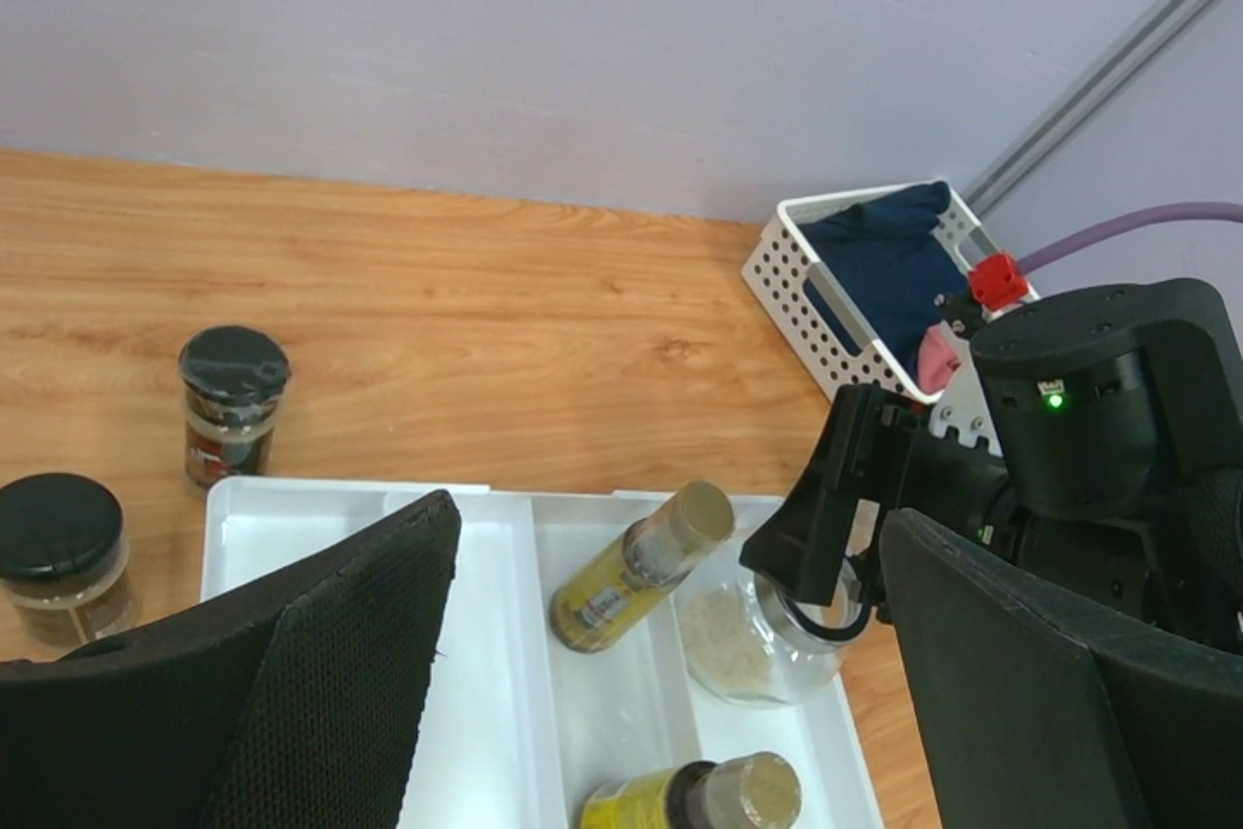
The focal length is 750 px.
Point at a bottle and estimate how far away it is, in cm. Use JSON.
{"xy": [660, 548], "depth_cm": 33.5}
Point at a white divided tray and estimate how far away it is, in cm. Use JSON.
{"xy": [553, 721], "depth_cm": 38.8}
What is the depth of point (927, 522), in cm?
13.1
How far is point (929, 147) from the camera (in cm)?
73.6
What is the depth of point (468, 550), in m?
0.427
